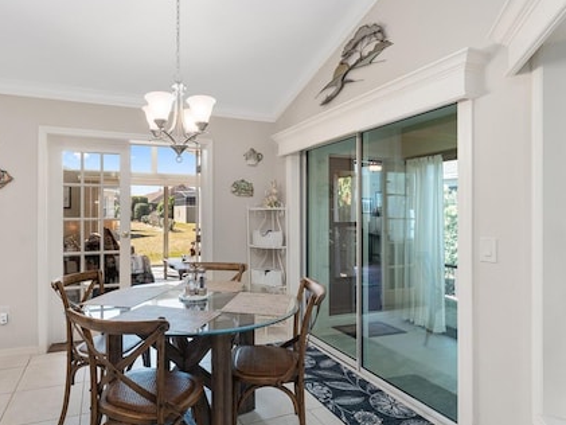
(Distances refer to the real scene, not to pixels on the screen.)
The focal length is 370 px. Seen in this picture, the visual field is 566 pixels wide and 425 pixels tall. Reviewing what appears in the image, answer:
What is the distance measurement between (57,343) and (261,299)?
2463mm

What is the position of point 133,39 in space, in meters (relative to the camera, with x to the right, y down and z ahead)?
(-1.23, -1.42, 2.84)

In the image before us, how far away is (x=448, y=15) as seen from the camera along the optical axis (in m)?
2.29

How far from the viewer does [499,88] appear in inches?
80.3

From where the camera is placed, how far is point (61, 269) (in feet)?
11.1

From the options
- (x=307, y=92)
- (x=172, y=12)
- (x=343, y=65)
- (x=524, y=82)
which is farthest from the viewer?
(x=307, y=92)

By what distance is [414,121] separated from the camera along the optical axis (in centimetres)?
266

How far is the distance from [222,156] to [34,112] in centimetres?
186

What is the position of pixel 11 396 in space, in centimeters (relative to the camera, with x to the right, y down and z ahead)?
(-193, 130, 238)

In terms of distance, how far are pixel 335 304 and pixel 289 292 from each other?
1.68 feet

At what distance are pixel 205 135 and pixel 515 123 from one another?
8.92ft

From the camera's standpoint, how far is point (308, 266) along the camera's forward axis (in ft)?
12.7

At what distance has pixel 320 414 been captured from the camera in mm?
2445

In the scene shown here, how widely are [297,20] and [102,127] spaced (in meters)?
2.04

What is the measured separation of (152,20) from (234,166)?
1.70m

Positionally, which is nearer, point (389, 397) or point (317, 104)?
point (389, 397)

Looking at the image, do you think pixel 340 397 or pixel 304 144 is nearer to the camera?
pixel 340 397

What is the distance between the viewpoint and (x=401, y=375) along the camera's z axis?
2.83 metres

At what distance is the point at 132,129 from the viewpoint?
3486 millimetres

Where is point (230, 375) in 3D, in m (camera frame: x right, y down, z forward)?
(-0.28, 0.82, 1.85)

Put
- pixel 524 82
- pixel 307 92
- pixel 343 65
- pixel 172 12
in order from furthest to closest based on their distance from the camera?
pixel 307 92
pixel 343 65
pixel 172 12
pixel 524 82

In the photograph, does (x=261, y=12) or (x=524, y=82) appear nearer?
(x=524, y=82)

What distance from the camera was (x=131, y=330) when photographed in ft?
4.48
